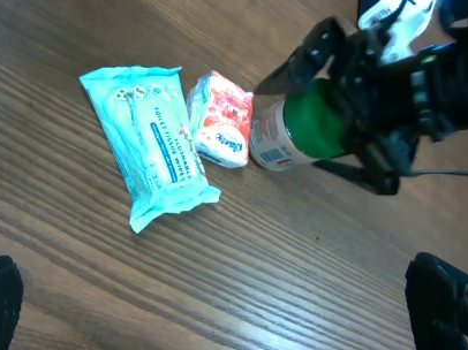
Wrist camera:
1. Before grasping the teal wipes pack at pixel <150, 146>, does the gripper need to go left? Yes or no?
yes
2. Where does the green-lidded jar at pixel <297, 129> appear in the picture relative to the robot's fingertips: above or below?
above
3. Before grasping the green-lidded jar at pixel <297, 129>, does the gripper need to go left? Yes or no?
no
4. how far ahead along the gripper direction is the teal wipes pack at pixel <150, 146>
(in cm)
17.3 centimetres
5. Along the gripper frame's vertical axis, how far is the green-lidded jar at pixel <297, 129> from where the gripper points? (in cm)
5.0 centimetres down
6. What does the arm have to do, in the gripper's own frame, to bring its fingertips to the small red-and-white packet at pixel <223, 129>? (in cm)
0.7 centimetres to the right, 5.5 centimetres down, 21.6 centimetres forward
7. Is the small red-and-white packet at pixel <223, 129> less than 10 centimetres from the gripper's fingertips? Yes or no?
no
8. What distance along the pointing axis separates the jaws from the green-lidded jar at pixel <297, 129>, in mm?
205 millimetres
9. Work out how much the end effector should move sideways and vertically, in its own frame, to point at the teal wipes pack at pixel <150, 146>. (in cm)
4.7 centimetres to the left, 5.0 centimetres down
